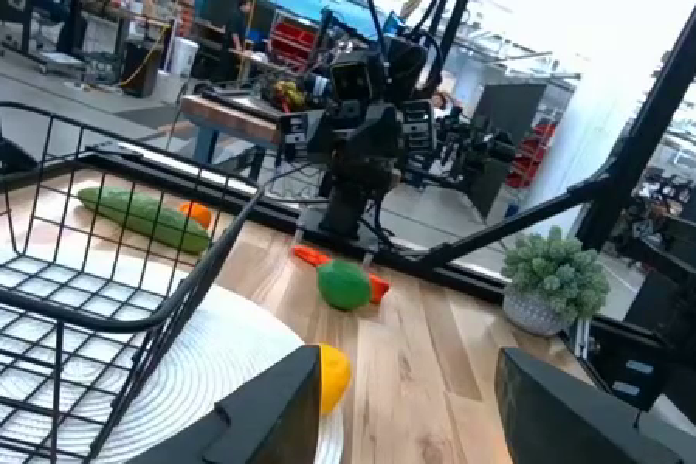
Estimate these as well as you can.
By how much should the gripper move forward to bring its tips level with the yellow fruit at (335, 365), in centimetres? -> 23.4cm
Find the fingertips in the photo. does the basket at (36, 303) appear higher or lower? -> higher
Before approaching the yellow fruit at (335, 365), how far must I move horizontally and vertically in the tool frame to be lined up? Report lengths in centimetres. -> 3.8cm to the left / 12.9cm down
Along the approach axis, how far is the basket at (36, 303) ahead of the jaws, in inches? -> 2.4in
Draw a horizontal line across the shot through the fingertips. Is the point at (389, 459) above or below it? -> below
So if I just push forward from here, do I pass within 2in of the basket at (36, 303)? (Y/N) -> N
